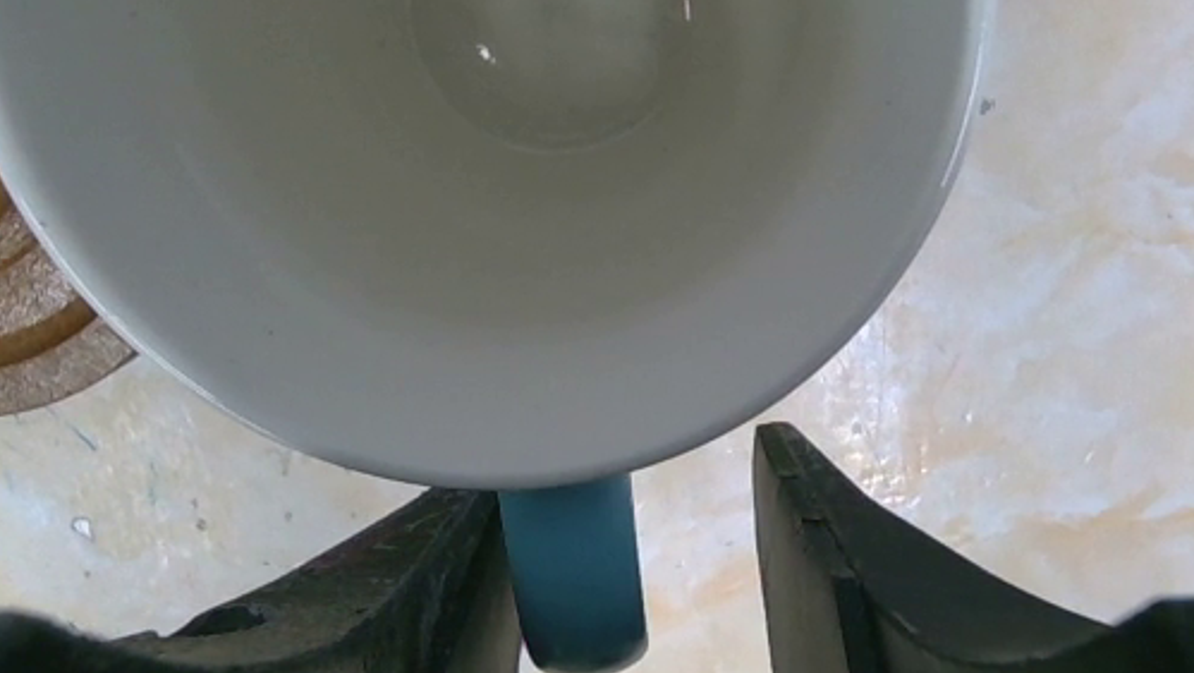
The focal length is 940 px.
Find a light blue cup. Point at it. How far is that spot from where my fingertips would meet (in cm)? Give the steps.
Where the fingertips would meet: at (648, 432), depth ≈ 14.9 cm
Light blue cup: at (484, 92), depth ≈ 16.4 cm
Forward = object depth − fingertip depth = 16.4 − 14.9 = 1.5 cm
Right of the fingertips ≈ -2.9 cm
Down from the fingertips ≈ -5.7 cm
Straight-line distance = √(forward² + right² + down²) = √(1.5² + (-2.9)² + (-5.7)²) = 6.6 cm
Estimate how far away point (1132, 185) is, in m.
0.20
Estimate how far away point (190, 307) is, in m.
0.08
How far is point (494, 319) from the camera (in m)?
0.09
